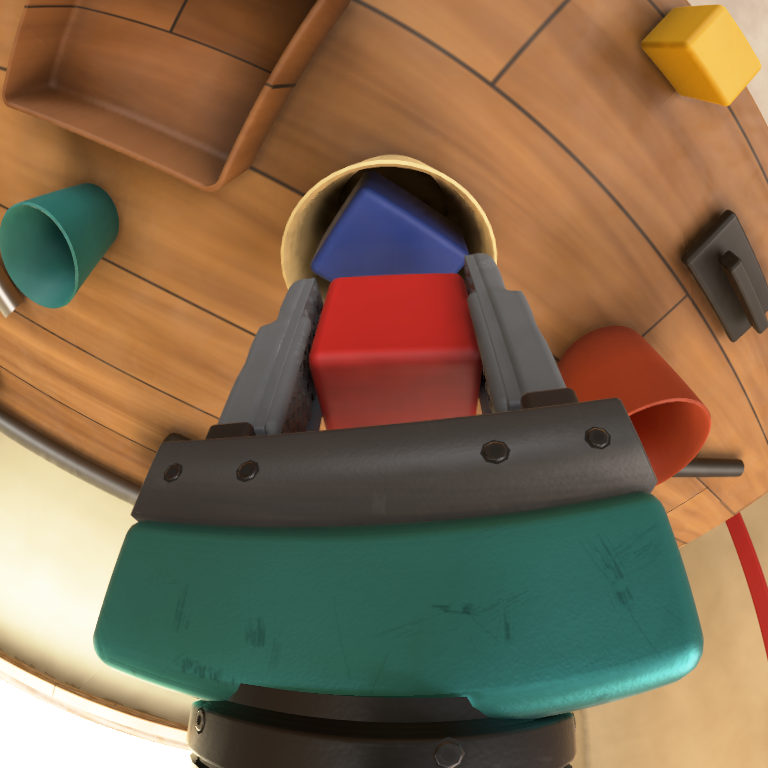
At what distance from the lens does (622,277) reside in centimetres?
24.8

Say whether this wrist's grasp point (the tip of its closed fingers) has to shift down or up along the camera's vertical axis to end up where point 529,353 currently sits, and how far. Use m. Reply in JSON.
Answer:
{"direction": "down", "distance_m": 0.026}

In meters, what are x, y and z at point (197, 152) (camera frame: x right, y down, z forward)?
(-0.111, -0.138, 0.190)

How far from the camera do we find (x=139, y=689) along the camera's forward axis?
103.6 cm

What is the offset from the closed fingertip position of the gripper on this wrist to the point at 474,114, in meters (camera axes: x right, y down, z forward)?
(0.047, -0.119, 0.035)

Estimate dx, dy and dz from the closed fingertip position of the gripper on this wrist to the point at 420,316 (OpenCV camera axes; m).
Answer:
(0.007, 0.013, -0.031)

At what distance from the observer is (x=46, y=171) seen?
193 millimetres

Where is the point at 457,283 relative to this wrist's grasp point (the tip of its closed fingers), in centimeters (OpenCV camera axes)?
(2.1, -0.1, -1.7)

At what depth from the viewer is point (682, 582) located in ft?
0.124

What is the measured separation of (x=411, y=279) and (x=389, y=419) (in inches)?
1.98

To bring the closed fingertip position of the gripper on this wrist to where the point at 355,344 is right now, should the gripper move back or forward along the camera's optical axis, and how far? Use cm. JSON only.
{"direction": "back", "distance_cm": 3.9}

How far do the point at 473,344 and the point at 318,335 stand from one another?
45mm

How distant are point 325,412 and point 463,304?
0.055 m

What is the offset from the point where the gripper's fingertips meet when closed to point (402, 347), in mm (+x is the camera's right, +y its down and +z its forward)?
(1, 24, -41)

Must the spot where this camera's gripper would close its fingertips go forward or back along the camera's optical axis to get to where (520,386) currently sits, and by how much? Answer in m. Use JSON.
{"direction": "back", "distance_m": 0.066}

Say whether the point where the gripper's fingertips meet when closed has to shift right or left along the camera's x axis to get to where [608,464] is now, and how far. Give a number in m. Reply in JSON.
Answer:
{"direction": "right", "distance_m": 0.031}

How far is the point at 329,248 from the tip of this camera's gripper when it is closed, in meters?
0.045

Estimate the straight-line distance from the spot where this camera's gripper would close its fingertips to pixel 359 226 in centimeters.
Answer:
4.0

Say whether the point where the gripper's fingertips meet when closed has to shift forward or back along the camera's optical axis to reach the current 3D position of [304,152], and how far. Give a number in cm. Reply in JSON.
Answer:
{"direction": "forward", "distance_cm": 5.5}

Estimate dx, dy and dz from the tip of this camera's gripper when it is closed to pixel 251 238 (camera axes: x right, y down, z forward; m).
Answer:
(-0.093, -0.064, 0.094)
